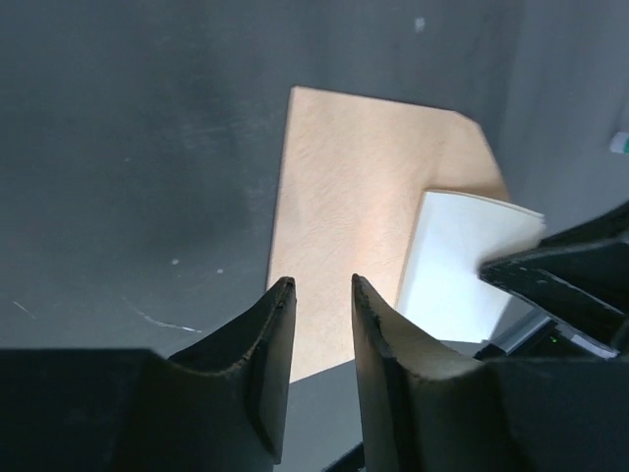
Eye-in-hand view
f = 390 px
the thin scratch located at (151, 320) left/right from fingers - left: 0.072 m
